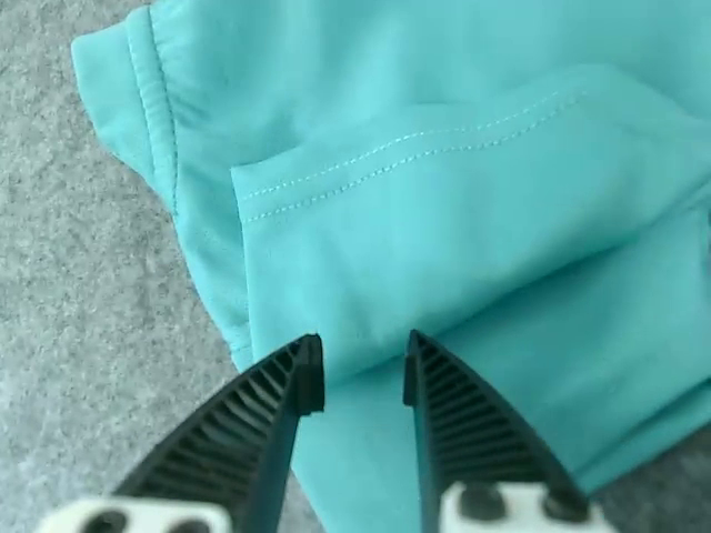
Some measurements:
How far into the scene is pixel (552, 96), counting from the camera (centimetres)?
13.9 centimetres from the camera.
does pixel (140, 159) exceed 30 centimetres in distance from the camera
no
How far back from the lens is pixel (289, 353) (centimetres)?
About 12.0 centimetres from the camera.
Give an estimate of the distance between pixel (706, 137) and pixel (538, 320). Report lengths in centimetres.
They're about 6.3 centimetres apart.
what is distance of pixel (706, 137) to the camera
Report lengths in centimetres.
I'd say 12.8 centimetres.
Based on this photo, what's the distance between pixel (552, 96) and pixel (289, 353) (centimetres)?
approx 10.0 centimetres
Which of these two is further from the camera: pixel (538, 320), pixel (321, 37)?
It's pixel (321, 37).
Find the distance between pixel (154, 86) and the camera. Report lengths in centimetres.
The camera is 15.2 centimetres from pixel (154, 86).
